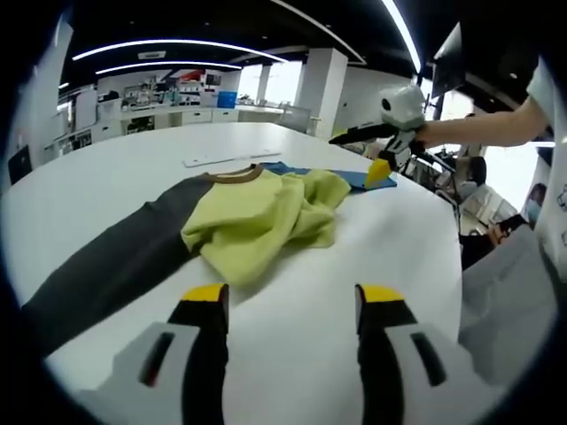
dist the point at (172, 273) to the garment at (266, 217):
13.0 cm.
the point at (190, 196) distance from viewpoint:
27.0 cm.
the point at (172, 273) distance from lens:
16.1 cm.
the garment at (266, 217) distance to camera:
22.5 cm.
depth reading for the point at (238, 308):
15.5 cm.
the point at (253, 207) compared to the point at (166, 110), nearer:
The point at (253, 207).
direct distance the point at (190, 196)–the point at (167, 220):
6.8 cm.
